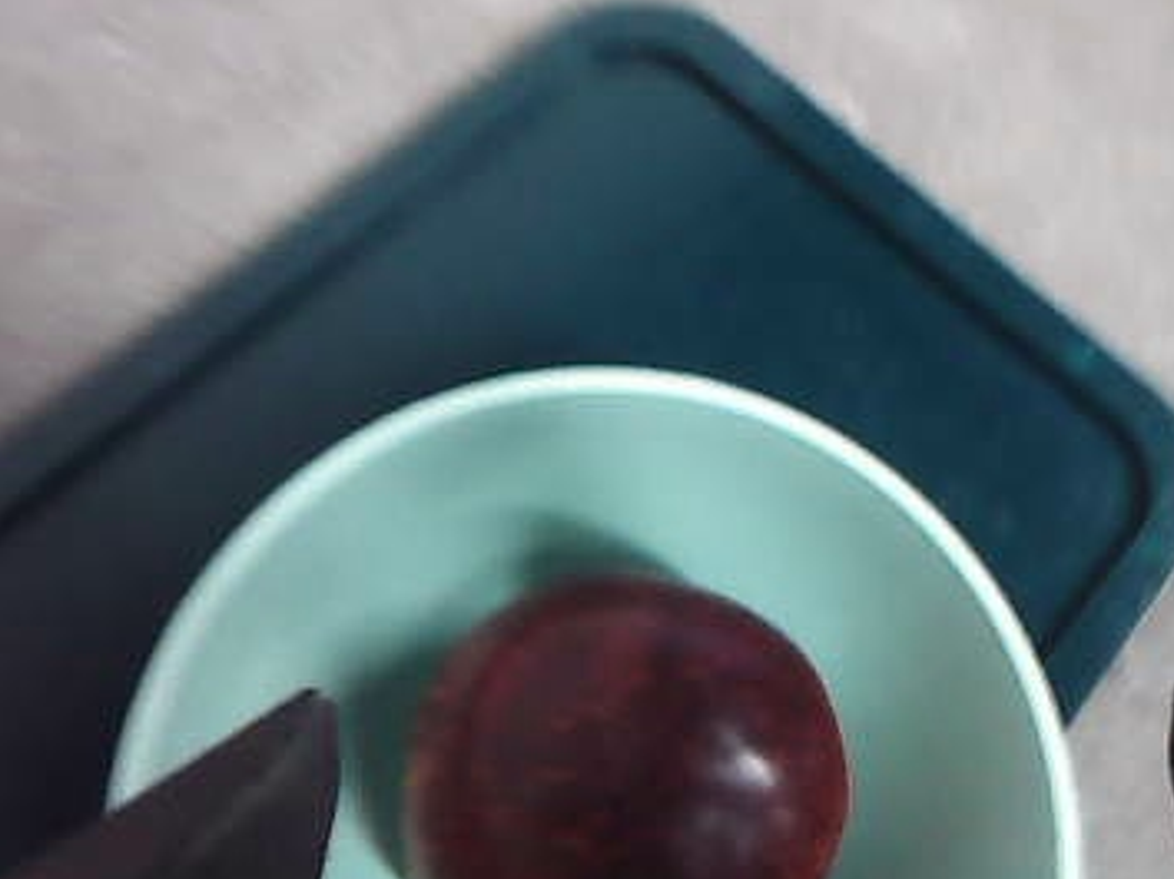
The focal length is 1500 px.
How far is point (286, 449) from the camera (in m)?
0.259
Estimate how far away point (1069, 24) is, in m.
0.349
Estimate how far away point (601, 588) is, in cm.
21.6
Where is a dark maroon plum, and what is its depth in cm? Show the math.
Position in the image: (631, 791)
Edge pixels: (413, 753), (840, 833)
Apparent size = sqrt((840 - 413)^2 + (833 - 753)^2) = 434 px
True size ≈ 6.0 cm
Depth = focal length * true size / apparent size = 1500 * 6.0 / 434 = 20.7 cm
